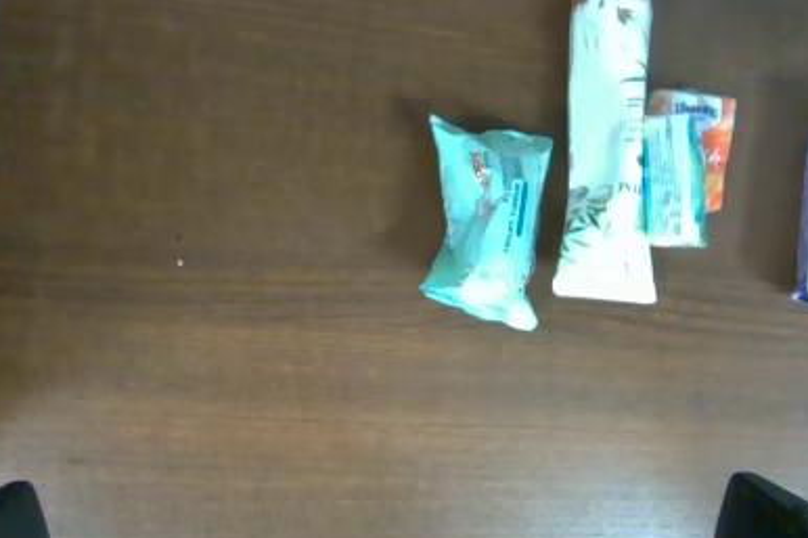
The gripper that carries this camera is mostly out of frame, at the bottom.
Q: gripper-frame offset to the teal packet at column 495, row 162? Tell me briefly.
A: Go 6.1 cm right, 4.2 cm down and 30.8 cm forward.
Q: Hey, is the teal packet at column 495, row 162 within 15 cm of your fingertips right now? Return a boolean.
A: False
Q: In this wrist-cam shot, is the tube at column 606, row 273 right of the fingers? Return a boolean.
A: True
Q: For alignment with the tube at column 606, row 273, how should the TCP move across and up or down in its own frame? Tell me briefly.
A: Move 12.9 cm right and 10.4 cm down.
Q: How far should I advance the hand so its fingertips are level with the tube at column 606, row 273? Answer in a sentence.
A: The approach depth from the fingertips to the tube at column 606, row 273 is about 29.1 cm.
